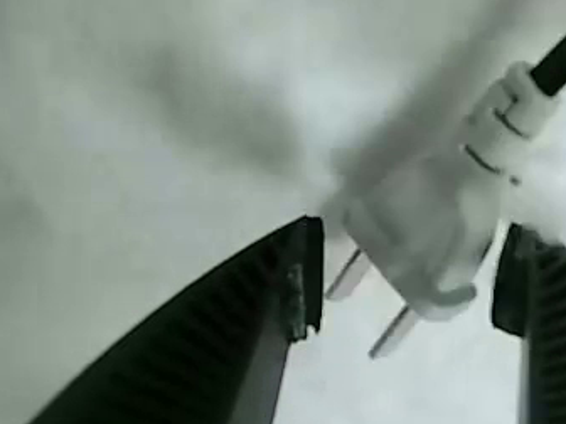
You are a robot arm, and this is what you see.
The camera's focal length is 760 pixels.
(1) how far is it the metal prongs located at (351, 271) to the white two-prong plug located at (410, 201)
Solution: About 2.3 centimetres
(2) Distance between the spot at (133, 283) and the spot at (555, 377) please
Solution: About 8.2 centimetres
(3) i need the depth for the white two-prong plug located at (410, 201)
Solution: About 11.4 centimetres
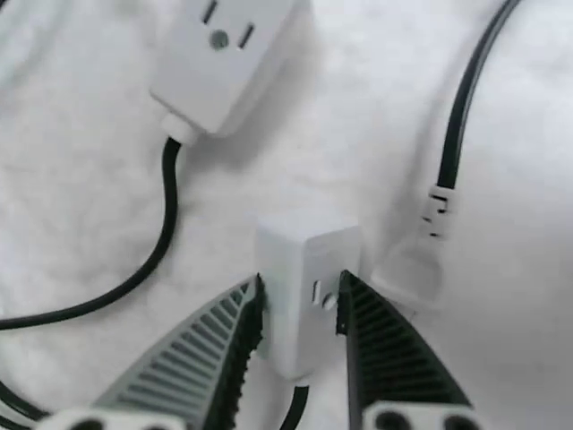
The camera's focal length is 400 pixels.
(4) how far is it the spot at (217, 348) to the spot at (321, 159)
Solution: About 6.9 centimetres
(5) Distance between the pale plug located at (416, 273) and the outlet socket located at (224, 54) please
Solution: About 8.5 centimetres
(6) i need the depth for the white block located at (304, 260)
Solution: About 11.2 centimetres
